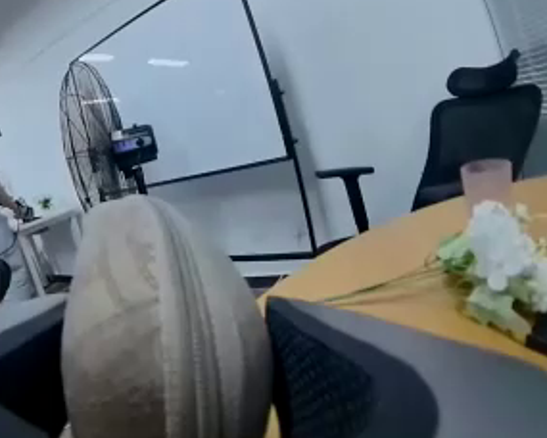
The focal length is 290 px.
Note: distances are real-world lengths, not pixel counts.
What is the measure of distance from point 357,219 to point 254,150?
1.674 feet

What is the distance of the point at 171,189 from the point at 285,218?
73.1cm

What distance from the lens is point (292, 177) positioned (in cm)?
159.9

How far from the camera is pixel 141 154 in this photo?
3.304 feet

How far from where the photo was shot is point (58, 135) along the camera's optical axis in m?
1.793

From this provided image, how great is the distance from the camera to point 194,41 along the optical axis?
1.092 metres

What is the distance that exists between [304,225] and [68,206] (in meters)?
1.844

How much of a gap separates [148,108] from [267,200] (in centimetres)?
82.8

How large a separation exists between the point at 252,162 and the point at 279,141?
15.0 centimetres

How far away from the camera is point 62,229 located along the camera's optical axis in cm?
203.8

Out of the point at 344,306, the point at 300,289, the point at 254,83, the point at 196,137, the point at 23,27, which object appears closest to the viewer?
the point at 344,306

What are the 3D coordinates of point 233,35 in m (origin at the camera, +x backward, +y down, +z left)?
(-1.052, -0.755, 0.130)

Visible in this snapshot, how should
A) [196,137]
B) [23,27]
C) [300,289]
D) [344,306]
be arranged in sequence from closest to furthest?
[344,306], [300,289], [196,137], [23,27]

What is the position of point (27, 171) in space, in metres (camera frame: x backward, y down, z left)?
(-1.977, -0.344, 2.188)

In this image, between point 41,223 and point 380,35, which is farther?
point 41,223

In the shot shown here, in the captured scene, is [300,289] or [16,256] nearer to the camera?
[300,289]

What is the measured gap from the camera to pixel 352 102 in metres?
1.381

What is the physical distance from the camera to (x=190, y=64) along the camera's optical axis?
1.135 m

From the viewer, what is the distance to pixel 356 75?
1330mm

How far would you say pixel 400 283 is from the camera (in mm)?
392

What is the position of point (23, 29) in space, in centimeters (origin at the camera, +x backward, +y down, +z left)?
(-153.8, -162.5, 210.6)

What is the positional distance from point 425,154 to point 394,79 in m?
0.377

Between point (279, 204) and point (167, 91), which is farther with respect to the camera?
point (279, 204)
